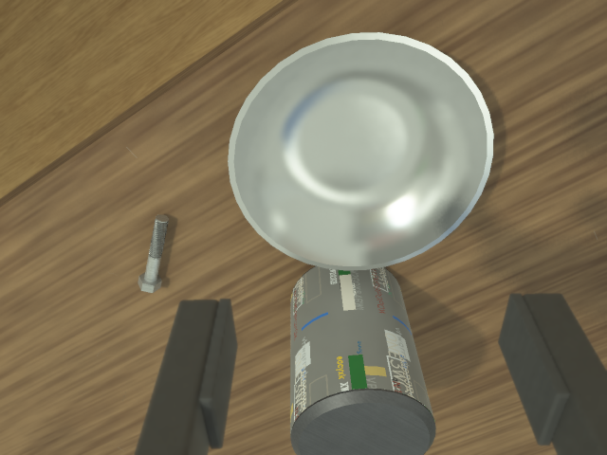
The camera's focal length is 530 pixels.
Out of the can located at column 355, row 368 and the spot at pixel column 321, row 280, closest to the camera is the can located at column 355, row 368.
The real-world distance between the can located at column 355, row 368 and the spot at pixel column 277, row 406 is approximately 18 cm.
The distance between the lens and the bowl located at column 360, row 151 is 29 cm.
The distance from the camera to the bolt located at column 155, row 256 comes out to 32 cm.
